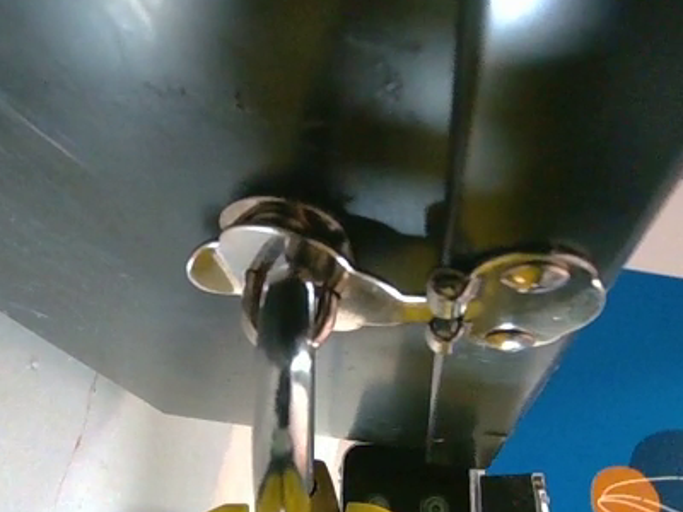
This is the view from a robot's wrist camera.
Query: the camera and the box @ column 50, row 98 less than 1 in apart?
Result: No.
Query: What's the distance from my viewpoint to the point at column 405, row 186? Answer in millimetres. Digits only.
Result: 61
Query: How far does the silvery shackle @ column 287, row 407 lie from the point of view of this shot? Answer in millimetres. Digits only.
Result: 62
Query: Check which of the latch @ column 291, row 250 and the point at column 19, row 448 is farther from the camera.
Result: point at column 19, row 448
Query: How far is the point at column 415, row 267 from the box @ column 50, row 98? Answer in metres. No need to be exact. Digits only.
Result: 0.04
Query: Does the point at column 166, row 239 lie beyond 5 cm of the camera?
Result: Yes.
